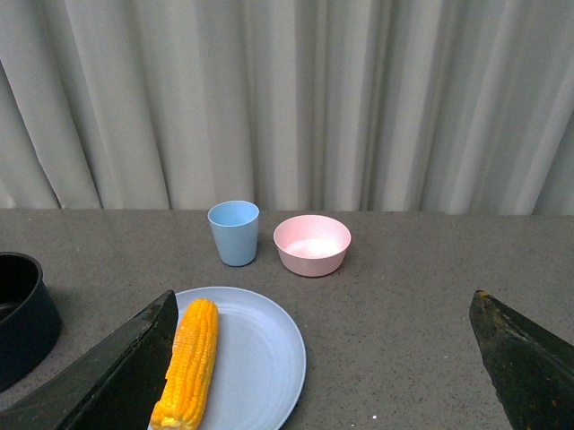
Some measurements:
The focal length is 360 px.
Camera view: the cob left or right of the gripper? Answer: Left
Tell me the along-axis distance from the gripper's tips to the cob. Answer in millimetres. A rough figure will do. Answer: 110 millimetres
